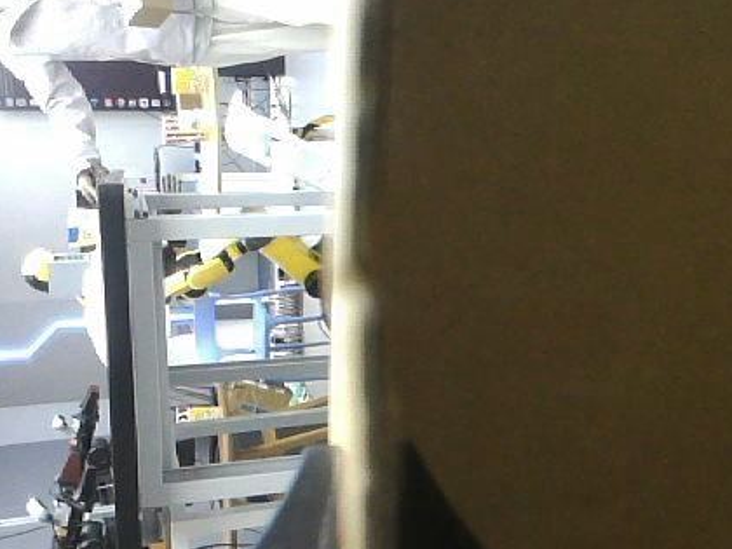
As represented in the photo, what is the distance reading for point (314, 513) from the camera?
9.6cm

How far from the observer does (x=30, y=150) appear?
4.821 meters

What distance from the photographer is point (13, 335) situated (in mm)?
5061

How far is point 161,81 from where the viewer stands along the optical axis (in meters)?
4.505

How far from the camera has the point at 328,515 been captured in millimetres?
96

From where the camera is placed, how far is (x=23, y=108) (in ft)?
15.517
